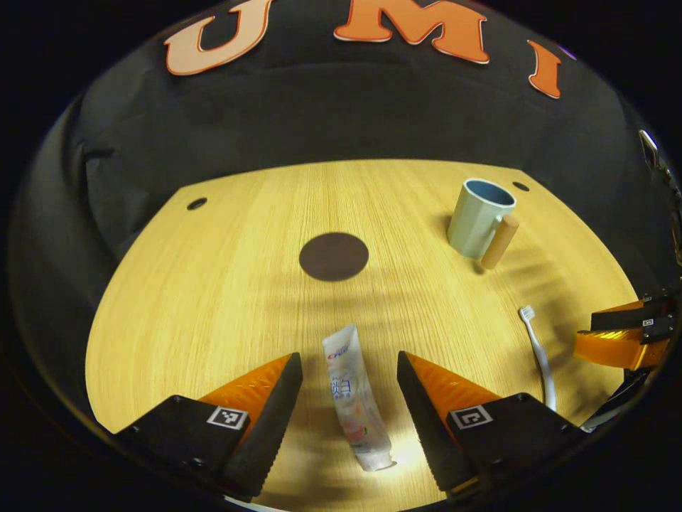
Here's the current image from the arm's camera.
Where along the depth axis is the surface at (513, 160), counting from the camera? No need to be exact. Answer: About 0.48 meters from the camera.
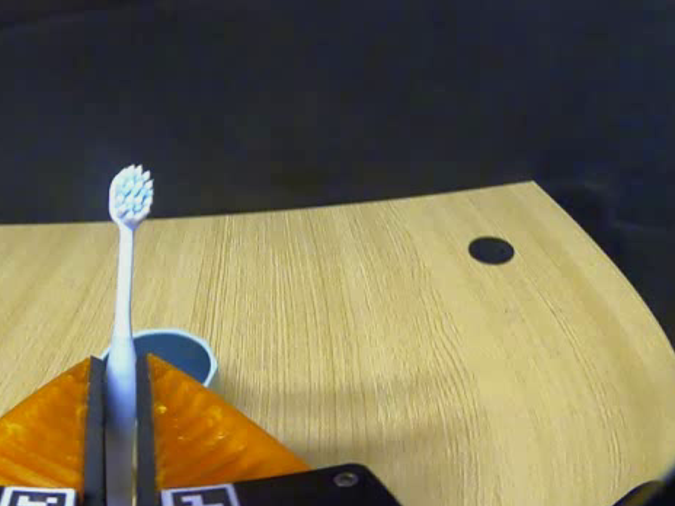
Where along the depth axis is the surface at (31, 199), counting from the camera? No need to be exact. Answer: About 0.54 meters from the camera.
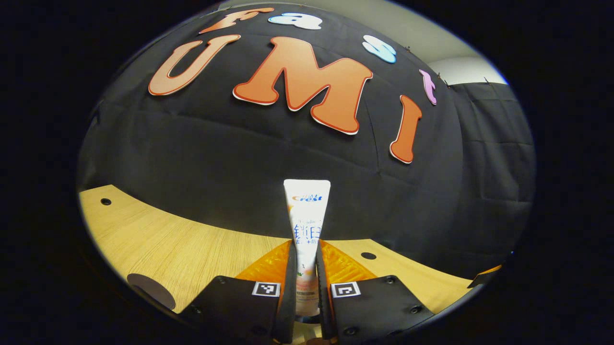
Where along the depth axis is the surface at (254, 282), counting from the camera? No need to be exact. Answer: About 0.06 meters from the camera.
